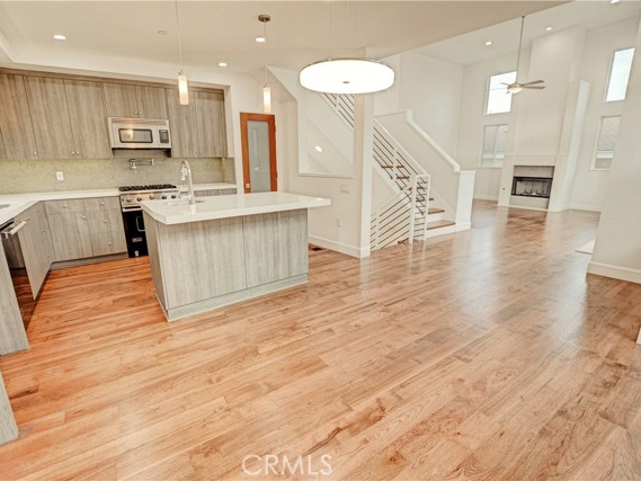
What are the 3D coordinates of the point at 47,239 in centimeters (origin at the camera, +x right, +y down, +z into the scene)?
(-326, -1, 387)

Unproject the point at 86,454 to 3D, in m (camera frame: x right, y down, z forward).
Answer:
(-1.12, 1.02, 1.55)

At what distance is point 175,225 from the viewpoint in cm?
269

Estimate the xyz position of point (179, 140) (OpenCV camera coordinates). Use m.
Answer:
(-2.13, -1.51, 4.94)

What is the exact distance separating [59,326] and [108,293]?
69 cm

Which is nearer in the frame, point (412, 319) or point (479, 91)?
point (412, 319)

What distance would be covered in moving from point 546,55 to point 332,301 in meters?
9.10

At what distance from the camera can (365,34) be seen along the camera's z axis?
356 centimetres

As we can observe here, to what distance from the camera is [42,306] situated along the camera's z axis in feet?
10.1

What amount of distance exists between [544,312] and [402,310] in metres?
1.24

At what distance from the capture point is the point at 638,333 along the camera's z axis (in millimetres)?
2594

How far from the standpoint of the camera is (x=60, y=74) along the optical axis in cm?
408

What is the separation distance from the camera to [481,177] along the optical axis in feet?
35.1

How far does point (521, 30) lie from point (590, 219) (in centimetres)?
458

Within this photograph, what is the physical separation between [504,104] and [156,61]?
31.3 feet

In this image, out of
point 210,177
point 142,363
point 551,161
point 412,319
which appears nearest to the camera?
point 142,363

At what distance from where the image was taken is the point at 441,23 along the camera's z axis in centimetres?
331

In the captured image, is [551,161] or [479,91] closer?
[551,161]

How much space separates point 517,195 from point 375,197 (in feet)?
19.1

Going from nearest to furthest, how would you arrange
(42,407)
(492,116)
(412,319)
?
(42,407)
(412,319)
(492,116)

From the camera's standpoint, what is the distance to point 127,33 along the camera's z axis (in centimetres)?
339

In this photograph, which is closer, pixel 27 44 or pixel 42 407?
pixel 42 407

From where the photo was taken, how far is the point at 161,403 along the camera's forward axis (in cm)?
187
